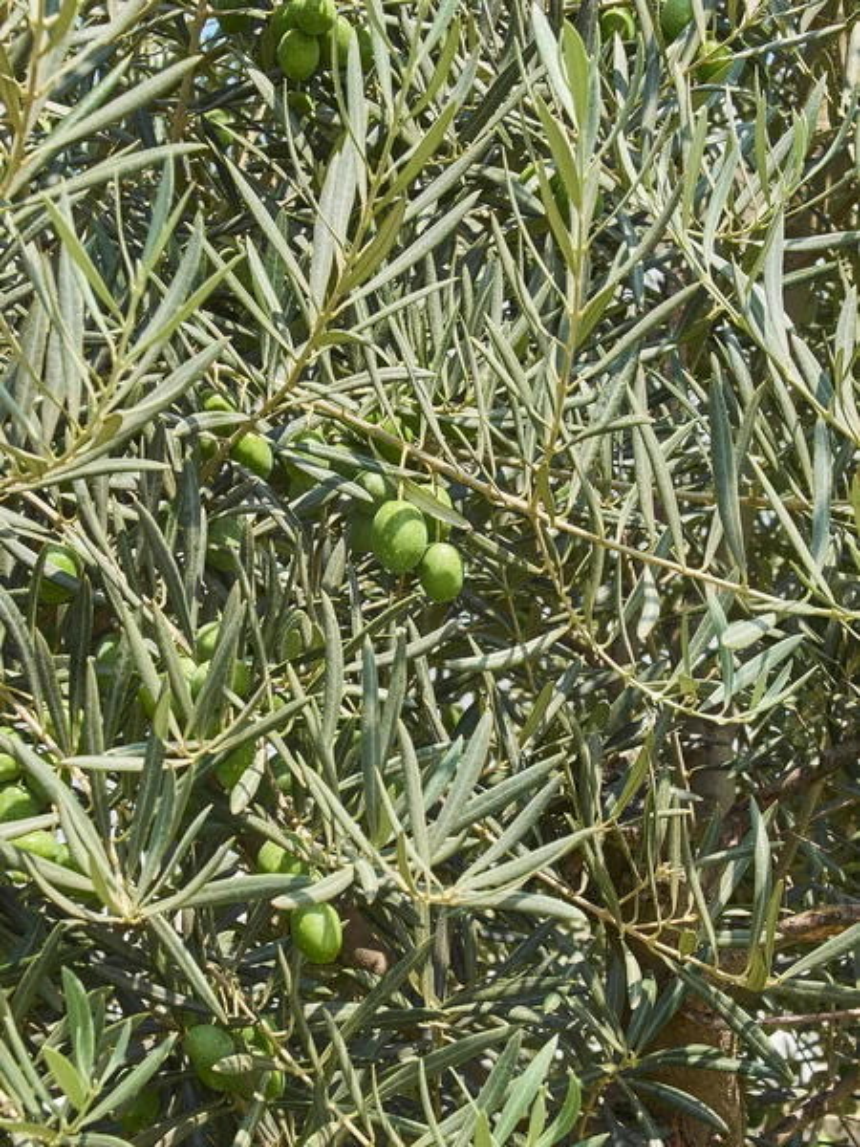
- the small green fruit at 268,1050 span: 2.5cm
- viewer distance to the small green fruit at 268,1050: 74.5cm
